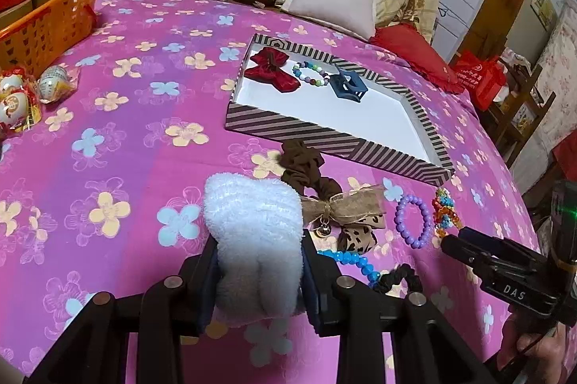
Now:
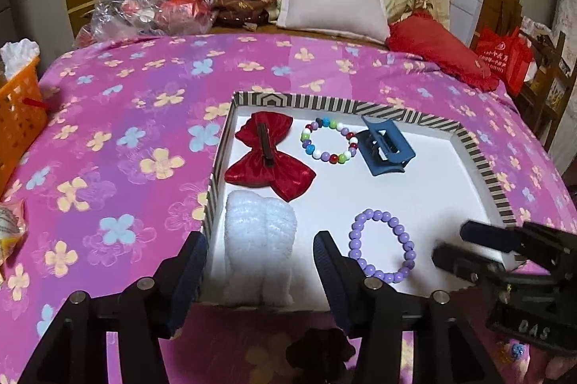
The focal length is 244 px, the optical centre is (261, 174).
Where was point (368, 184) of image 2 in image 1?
[333, 101]
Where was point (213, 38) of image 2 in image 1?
[231, 6]
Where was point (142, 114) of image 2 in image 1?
[181, 38]
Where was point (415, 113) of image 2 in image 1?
[373, 73]
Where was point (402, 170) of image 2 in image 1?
[358, 100]
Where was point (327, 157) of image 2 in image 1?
[308, 79]
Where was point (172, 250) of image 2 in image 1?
[206, 101]
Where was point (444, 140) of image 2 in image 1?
[395, 99]
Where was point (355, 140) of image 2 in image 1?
[328, 77]
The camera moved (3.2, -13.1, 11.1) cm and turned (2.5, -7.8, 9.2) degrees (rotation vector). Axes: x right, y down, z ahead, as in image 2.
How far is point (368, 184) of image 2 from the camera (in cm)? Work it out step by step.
Match in image 1: (333, 101)
Lens distortion: too large to triangulate
Depth ≈ 23.1 cm
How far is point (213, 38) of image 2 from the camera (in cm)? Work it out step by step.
Match in image 1: (231, 6)
Lens distortion: too large to triangulate
Depth ≈ 50.2 cm
